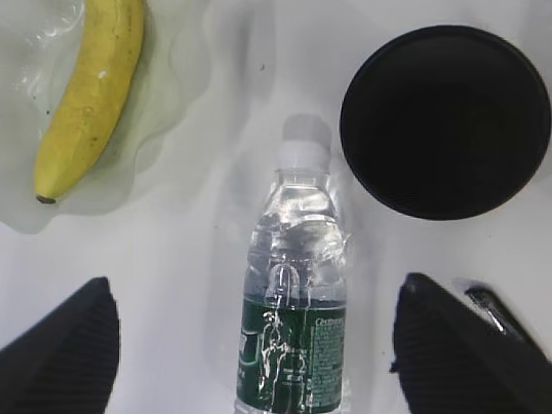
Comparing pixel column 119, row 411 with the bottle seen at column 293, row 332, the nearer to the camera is the bottle seen at column 293, row 332.
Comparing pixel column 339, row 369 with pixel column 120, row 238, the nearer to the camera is pixel column 339, row 369.
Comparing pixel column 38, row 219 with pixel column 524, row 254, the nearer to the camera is pixel column 524, row 254.
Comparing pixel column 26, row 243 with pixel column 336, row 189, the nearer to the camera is pixel column 336, row 189.
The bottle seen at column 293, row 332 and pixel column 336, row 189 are 4 inches apart.
